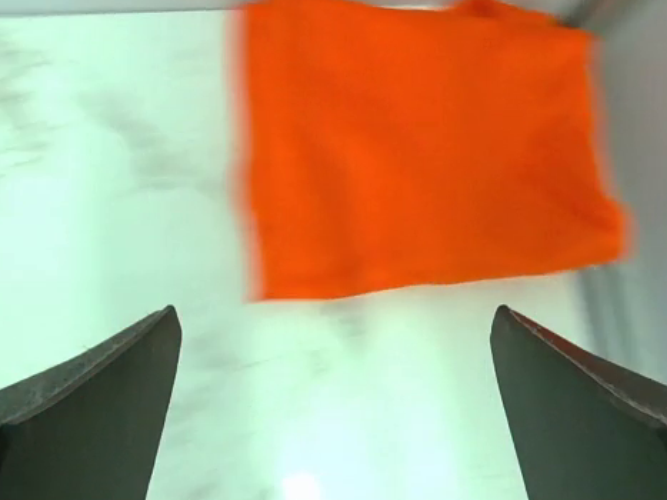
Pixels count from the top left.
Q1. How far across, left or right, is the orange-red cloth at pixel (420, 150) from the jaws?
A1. I'd say 0.055 m to the right.

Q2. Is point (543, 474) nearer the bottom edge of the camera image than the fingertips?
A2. Yes.

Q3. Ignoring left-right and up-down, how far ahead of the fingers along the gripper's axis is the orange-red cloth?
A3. Looks like 0.197 m.

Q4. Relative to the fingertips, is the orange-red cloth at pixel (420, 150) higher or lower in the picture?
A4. The orange-red cloth at pixel (420, 150) is higher in the picture.

